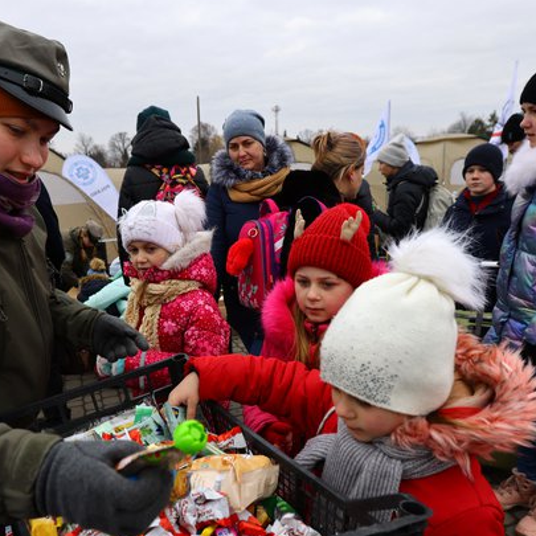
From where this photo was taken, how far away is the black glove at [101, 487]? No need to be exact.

about 582 mm

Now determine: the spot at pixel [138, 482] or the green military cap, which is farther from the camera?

the green military cap

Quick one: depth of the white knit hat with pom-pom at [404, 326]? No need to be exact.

about 826 mm

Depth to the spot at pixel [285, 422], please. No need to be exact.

about 1218 mm

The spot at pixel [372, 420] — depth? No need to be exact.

about 878 mm

